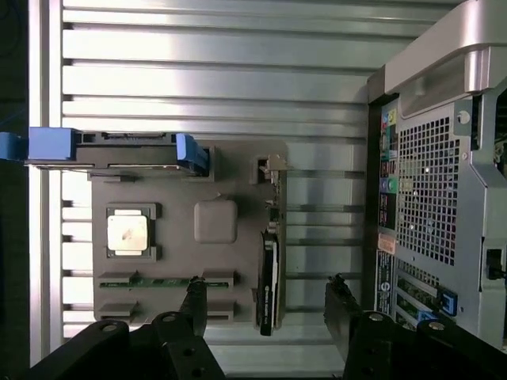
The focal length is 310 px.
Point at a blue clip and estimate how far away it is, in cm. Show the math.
Pixel: (51, 144)
Edge pixels: (28, 143), (74, 143)
Size in the image = 74 - 28 = 46 px
Actual size ≈ 2.8 cm
Distance = focal length · actual size / size in the image = 310 · 2.8 / 46 = 18.9 cm
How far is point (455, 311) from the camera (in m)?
0.22
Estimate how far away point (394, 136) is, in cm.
31.4
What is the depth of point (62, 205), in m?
0.36
